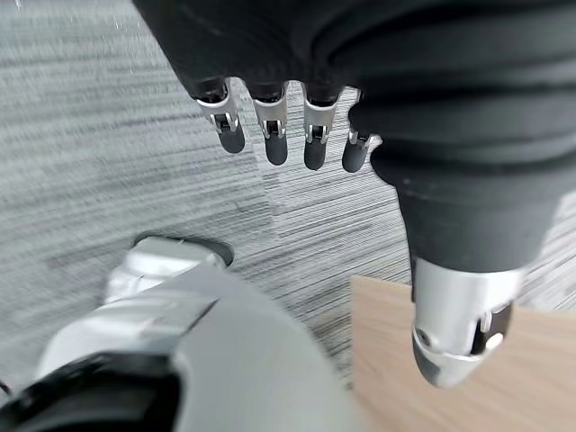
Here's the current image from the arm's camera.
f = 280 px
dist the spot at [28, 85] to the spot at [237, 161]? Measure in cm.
38.6 cm

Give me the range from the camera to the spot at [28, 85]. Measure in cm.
50.4 cm

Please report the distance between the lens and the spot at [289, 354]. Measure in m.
0.146 m

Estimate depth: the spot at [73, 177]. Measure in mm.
522 mm

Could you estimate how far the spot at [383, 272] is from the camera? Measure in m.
0.745 m

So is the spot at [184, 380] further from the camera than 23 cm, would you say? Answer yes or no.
no

